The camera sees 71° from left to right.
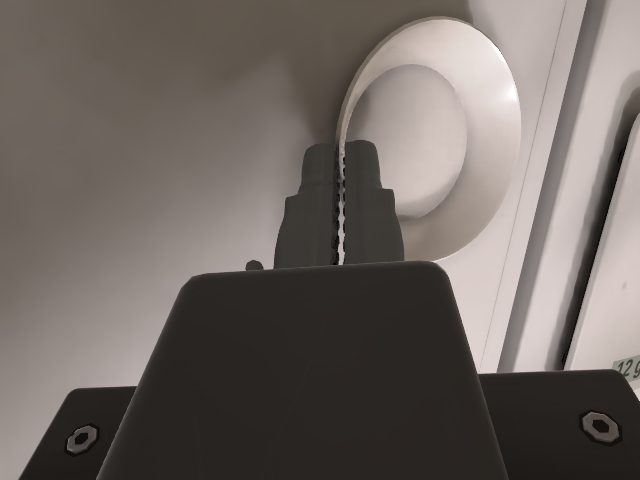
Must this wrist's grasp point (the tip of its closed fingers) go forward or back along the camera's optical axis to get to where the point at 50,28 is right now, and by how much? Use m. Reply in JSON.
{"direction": "back", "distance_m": 0.032}

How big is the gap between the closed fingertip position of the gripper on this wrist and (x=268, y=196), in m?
0.036

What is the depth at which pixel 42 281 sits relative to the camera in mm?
151

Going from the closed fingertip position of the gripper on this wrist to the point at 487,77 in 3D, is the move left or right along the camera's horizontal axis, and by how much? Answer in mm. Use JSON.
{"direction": "right", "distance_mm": 66}

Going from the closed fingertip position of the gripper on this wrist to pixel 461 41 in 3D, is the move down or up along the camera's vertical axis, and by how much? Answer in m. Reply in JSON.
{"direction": "up", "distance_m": 0.053}

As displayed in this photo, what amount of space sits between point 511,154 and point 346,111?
0.094 meters

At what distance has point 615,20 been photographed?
26.3 cm

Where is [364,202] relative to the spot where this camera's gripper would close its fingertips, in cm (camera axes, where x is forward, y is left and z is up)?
(-4.3, -0.4, -1.8)

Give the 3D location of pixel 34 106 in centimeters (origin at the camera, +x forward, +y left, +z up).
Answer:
(13.7, 8.8, 4.1)

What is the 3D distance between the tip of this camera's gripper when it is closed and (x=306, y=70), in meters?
0.042

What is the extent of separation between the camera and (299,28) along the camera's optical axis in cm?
17.2

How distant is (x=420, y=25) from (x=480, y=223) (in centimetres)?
9.2

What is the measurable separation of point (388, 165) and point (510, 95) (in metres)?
0.063

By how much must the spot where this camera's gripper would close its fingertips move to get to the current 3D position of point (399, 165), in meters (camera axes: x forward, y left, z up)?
(0.034, -0.028, 0.005)

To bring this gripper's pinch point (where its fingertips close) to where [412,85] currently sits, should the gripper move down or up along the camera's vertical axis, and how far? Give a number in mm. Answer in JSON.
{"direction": "up", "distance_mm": 38}

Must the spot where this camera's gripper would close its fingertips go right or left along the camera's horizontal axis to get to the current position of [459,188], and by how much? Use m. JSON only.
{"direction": "right", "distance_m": 0.060}

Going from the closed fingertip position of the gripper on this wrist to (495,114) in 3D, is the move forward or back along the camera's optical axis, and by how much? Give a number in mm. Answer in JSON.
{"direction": "forward", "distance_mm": 40}

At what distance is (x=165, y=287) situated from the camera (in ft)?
0.566

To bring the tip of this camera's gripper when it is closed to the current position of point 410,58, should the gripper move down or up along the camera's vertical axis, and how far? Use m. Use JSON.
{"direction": "up", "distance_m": 0.047}

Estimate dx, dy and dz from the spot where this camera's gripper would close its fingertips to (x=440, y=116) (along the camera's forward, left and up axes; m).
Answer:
(0.038, -0.047, 0.028)
